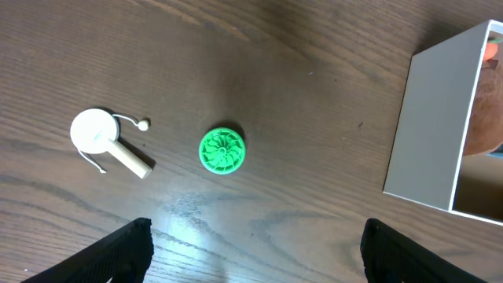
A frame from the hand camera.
The lateral correction needed for the wooden handle is to the left.
The lateral correction needed for the green round toy is to the left.
The lateral correction needed for the box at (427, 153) is to the right.
The axial distance from the jaws to the box is 0.169 m.
The fingertips would draw even with the wooden handle after a forward move of 0.179 m.
The forward distance from the fingertips along the tool axis to the green round toy is 0.181 m.
